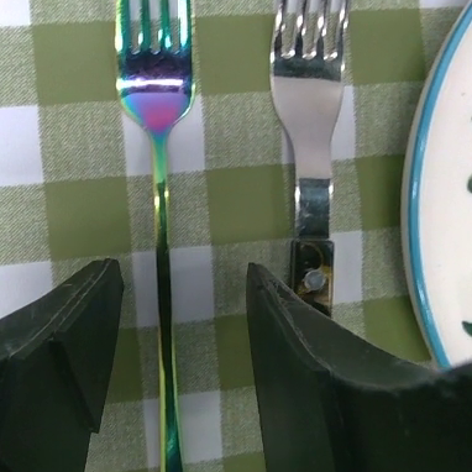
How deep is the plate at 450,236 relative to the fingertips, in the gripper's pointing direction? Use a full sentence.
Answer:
The along-axis distance from the fingertips to the plate at 450,236 works out to 12 millimeters.
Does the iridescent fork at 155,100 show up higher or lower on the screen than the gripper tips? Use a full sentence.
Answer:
The iridescent fork at 155,100 is higher in the shot.
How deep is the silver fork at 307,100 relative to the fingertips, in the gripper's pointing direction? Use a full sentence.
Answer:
The along-axis distance from the fingertips to the silver fork at 307,100 works out to 45 millimeters.
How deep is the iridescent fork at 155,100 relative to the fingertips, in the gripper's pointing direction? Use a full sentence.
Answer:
The along-axis distance from the fingertips to the iridescent fork at 155,100 works out to 39 millimeters.
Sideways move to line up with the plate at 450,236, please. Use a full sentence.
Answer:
Measured sideways from the fingers, the position of the plate at 450,236 is 86 millimeters to the right.
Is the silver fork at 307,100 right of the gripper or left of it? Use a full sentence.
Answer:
With the gripper as reference, the silver fork at 307,100 sits to the right.
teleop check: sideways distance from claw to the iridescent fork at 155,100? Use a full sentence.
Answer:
The horizontal offset in the image from the tool tip to the iridescent fork at 155,100 is 8 millimeters to the left.
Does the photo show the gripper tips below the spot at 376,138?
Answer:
Yes.
